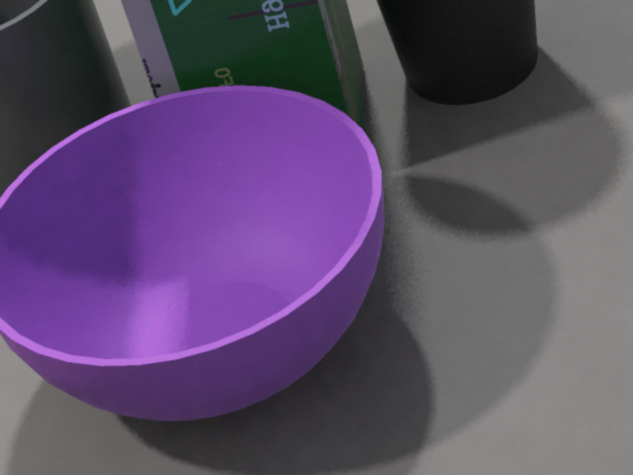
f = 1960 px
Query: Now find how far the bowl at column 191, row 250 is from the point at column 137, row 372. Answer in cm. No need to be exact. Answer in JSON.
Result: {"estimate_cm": 12}
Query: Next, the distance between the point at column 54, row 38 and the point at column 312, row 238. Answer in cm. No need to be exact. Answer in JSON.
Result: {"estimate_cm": 13}
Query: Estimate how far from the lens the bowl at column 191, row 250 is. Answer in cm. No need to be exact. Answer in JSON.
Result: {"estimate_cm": 73}
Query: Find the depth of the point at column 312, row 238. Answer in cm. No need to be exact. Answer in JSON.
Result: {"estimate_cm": 71}
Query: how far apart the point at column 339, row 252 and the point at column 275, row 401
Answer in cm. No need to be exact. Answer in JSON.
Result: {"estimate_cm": 6}
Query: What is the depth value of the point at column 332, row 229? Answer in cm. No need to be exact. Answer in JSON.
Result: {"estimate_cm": 70}
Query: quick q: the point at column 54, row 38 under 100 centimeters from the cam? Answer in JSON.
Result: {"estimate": true}
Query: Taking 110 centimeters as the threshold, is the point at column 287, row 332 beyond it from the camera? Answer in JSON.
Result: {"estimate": false}
